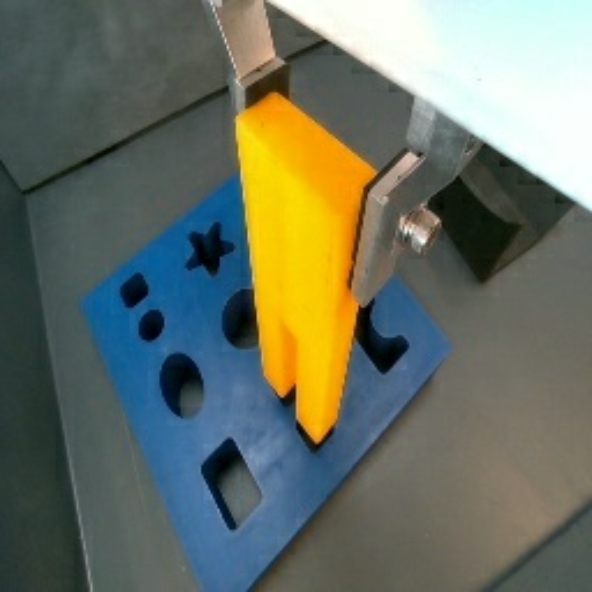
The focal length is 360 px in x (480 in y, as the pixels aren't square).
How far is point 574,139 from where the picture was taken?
roughly 6.0 centimetres
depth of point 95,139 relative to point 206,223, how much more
roughly 9.6 centimetres
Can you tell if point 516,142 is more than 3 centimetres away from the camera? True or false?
true
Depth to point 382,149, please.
roughly 43.4 centimetres
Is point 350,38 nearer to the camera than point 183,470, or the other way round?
point 350,38
